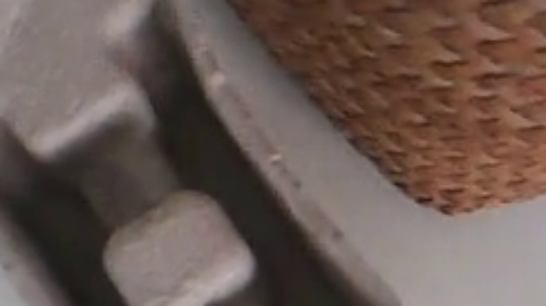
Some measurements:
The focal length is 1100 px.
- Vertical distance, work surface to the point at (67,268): 36 millimetres.
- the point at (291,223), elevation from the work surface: 43 millimetres.
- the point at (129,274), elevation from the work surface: 48 millimetres.
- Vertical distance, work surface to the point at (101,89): 43 millimetres.
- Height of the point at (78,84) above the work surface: 43 millimetres.
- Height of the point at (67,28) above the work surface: 44 millimetres.
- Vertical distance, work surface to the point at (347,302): 45 millimetres.
